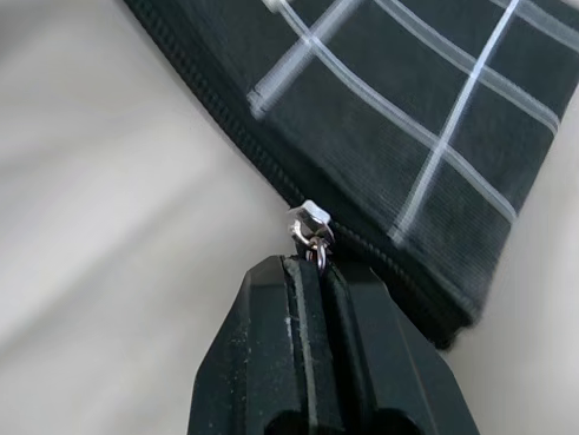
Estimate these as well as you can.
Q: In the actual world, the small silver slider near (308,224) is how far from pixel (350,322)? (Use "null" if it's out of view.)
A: about 0.027 meters
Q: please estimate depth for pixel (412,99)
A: about 0.115 meters
